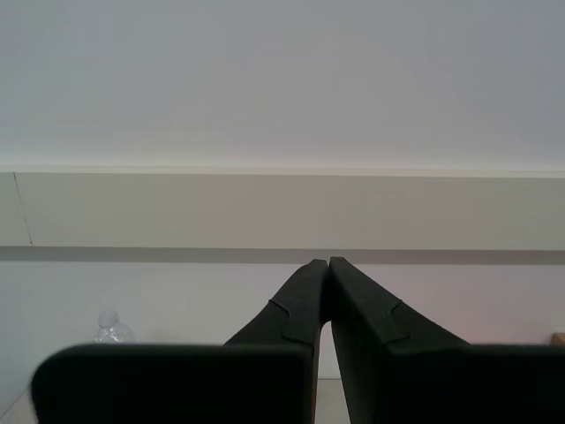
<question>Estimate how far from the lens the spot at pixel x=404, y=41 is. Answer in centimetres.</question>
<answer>about 39.8 centimetres</answer>
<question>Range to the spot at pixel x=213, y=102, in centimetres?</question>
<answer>about 41.8 centimetres</answer>
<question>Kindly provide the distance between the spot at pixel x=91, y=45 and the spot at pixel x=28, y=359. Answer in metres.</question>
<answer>about 0.494 metres</answer>
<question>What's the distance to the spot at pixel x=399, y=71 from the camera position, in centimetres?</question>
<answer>about 40.9 centimetres</answer>
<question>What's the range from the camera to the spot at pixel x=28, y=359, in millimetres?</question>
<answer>about 553 millimetres</answer>
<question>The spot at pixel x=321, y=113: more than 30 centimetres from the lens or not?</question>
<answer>yes</answer>
